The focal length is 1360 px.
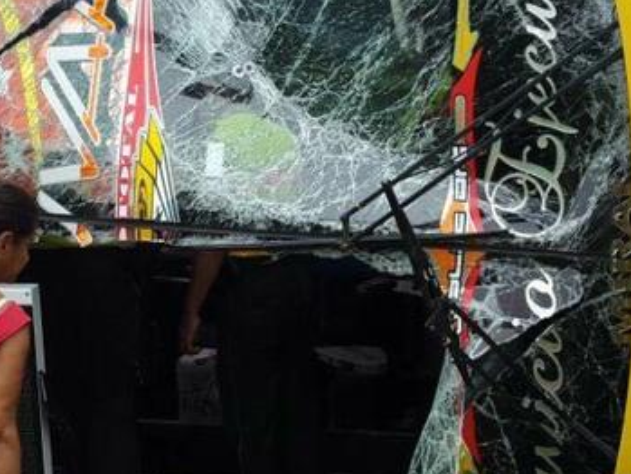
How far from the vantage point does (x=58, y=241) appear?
10.7ft

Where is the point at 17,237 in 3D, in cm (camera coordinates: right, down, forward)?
(-66, 0, 300)

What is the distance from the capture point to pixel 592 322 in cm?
314

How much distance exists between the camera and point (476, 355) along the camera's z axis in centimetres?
313

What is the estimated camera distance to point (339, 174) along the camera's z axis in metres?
3.24

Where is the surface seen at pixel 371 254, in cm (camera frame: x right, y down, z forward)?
(13, 4, 316)

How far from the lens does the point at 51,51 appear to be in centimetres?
334

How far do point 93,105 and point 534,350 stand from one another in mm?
1211

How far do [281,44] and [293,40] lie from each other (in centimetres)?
3

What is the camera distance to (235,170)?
10.7 feet

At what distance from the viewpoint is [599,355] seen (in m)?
3.15

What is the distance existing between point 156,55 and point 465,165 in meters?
0.81

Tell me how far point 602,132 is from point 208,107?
95 centimetres

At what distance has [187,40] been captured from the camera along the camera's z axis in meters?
3.36

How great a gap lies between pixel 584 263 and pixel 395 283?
1.23 m

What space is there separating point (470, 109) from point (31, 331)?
1.19 metres

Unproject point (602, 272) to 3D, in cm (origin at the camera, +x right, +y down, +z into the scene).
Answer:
(67, 8, 315)

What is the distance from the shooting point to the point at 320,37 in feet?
11.0
